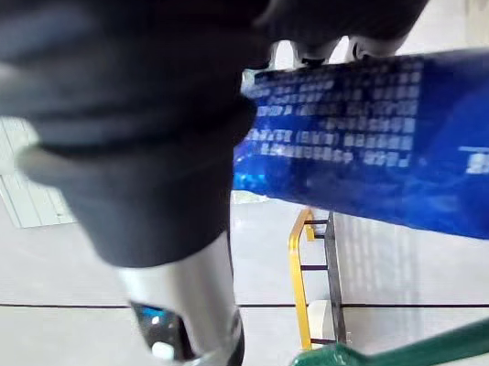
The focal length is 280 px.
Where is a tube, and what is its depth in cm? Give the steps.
Position in the image: (396, 138)
Opposite edges: (401, 225), (407, 55)
Size in the image = √((407 - 401)² + (225 - 55)²) = 170 px
Real size ≈ 5.1 cm
Distance from the camera = focal length · real size / size in the image = 280 · 5.1 / 170 = 8.4 cm
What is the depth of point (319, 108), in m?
0.093
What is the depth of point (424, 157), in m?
0.076
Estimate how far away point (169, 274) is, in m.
0.068
